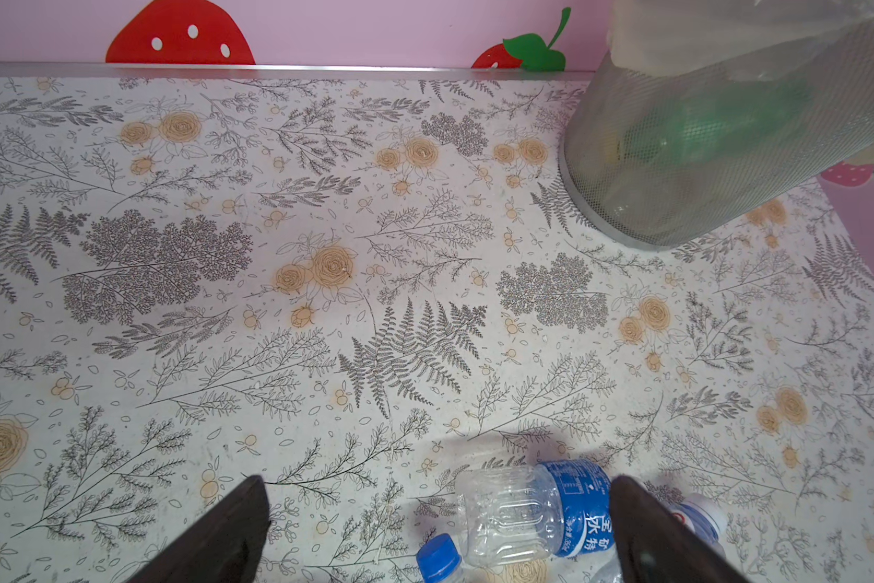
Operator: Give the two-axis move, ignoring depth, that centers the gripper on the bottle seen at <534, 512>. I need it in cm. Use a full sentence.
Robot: For a straight-on approach to the bottle seen at <534, 512>, shift the end effector 6.6 cm to the right and 16.3 cm down.
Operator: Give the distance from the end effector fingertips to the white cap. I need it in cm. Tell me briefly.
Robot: The white cap lies roughly 32.8 cm from the fingertips.
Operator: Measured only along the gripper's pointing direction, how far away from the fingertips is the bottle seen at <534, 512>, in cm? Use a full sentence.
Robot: The axial distance from the jaws to the bottle seen at <534, 512> is 9.8 cm.
